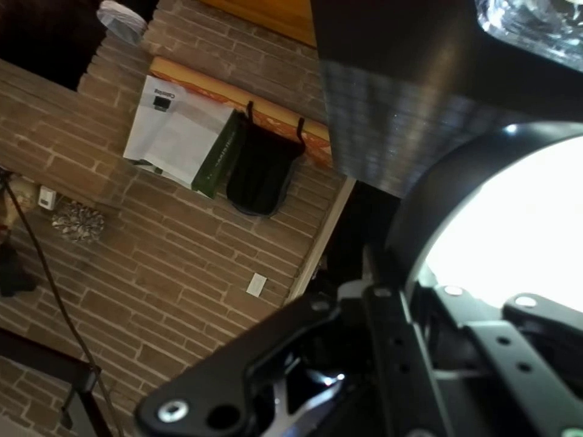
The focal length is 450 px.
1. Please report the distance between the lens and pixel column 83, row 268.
Approximately 2.75 meters.
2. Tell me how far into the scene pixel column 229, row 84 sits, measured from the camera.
Pixel column 229, row 84 sits about 2.42 meters away.
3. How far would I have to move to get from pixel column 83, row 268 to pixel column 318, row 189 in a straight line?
Around 1.50 meters, point to point.
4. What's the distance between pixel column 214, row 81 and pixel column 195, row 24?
That's roughly 0.35 meters.
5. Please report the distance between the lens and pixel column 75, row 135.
Approximately 2.63 meters.
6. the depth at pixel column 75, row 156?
Roughly 2.62 meters.
